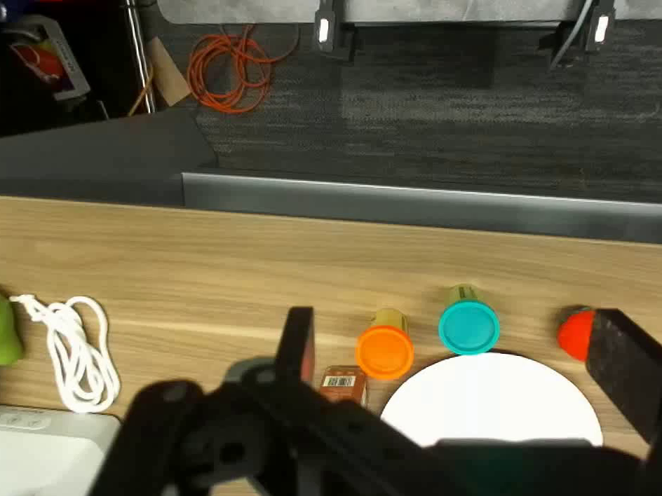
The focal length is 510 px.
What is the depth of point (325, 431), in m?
0.090
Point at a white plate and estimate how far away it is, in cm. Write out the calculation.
Location: (486, 396)
Endpoints: (390, 399), (585, 399)
Size in pixels = 585 - 390 = 195 px
True size ≈ 18.4 cm
Distance = focal length * true size / size in pixels = 510 * 18.4 / 195 = 48.1 cm
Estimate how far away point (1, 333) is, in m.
0.532
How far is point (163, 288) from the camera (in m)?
0.526
